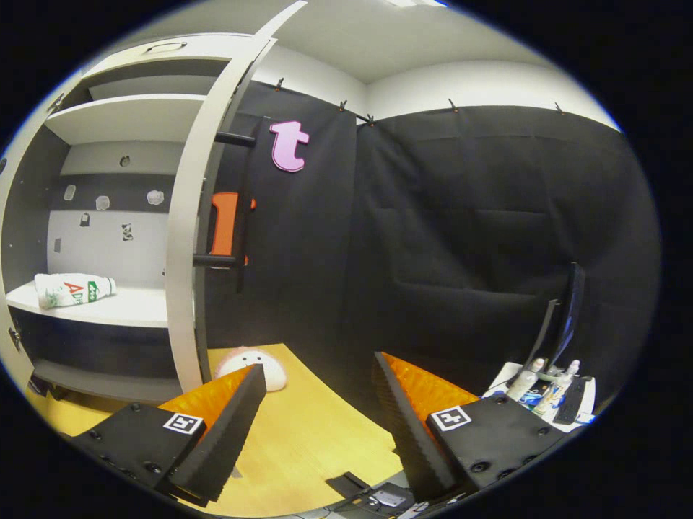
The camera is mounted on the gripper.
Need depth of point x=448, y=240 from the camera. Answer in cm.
87.8
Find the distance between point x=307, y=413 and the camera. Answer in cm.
49.0
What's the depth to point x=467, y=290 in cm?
82.6
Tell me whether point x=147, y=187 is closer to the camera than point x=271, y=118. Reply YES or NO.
YES
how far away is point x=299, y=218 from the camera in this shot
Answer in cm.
91.1
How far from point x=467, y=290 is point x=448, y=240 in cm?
24.2
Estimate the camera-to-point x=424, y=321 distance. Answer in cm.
91.3
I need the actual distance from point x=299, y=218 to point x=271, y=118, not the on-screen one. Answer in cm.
51.3
